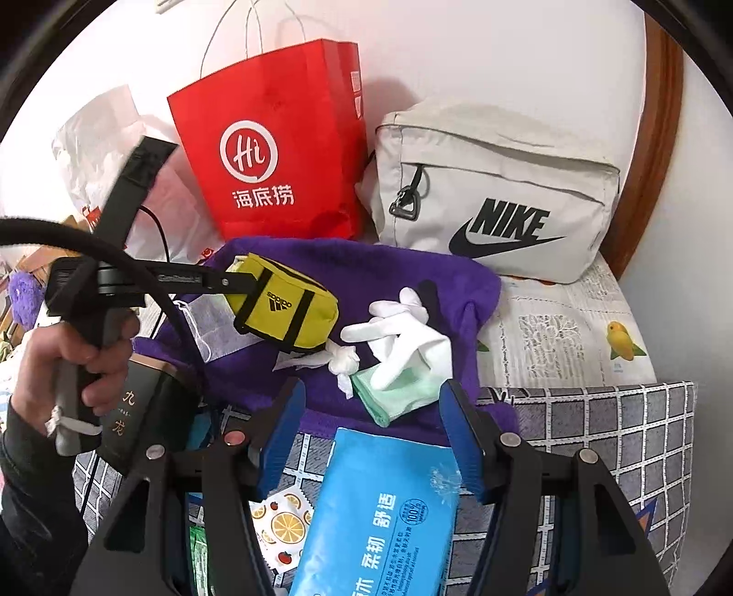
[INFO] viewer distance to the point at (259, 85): 0.21m
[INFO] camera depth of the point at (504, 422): 0.20m
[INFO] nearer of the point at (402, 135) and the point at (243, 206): the point at (402, 135)
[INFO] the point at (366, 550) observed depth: 0.12m
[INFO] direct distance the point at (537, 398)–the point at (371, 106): 0.43m
